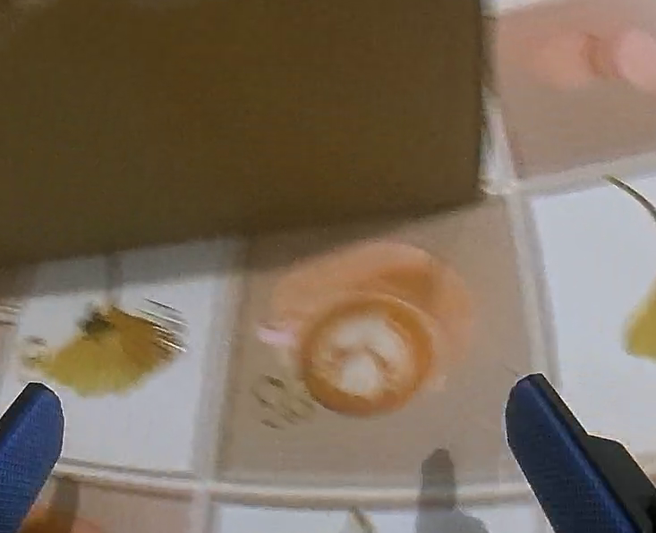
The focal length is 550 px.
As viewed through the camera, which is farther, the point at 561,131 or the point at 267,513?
the point at 561,131

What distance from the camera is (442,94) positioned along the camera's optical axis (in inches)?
5.13

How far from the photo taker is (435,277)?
0.160 metres

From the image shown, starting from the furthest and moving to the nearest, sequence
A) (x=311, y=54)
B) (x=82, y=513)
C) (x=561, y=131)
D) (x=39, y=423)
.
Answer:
(x=561, y=131), (x=82, y=513), (x=311, y=54), (x=39, y=423)

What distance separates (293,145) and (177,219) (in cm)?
5.1

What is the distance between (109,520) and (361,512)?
2.82 inches

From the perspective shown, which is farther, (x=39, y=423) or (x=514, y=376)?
(x=514, y=376)

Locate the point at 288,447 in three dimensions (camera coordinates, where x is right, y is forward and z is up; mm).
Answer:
(-10, 142, -49)

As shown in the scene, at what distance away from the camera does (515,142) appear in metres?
0.176

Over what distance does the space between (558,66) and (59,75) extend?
0.169m

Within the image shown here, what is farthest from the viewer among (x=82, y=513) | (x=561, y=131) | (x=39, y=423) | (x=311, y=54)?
(x=561, y=131)

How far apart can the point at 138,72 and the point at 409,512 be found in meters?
0.126

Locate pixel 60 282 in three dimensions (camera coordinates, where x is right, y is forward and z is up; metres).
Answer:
(-0.099, 0.187, -0.007)

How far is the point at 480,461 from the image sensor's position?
0.130m

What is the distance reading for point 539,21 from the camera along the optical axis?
0.651ft

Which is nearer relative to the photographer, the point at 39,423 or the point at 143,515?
the point at 39,423

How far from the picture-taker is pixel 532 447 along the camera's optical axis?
0.324 ft

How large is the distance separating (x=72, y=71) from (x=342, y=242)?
0.312 feet

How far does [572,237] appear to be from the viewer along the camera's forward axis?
154 mm

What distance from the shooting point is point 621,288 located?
141 millimetres

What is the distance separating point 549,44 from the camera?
191mm

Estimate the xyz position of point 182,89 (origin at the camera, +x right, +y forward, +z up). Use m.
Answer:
(-0.035, 0.125, 0.043)

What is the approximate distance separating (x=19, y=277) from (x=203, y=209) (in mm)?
89
